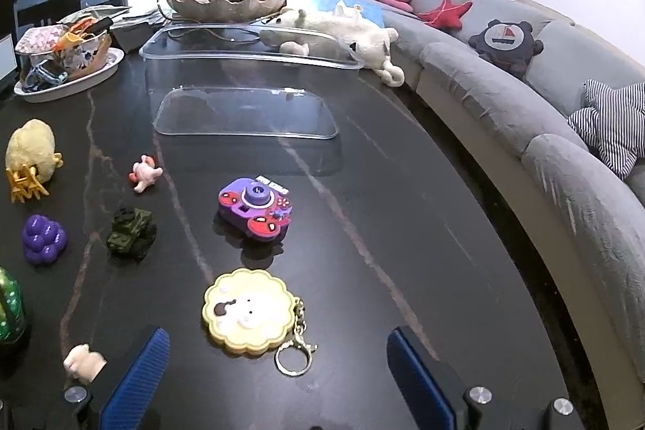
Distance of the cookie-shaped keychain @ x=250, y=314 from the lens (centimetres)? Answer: 18.6 centimetres.
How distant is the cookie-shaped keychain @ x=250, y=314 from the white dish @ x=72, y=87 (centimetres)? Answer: 44.8 centimetres.
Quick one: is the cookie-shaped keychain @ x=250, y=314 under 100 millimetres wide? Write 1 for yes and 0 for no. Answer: 1
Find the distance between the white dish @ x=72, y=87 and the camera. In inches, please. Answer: 14.9 inches.
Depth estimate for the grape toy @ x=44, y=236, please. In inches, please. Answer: 7.6 inches.
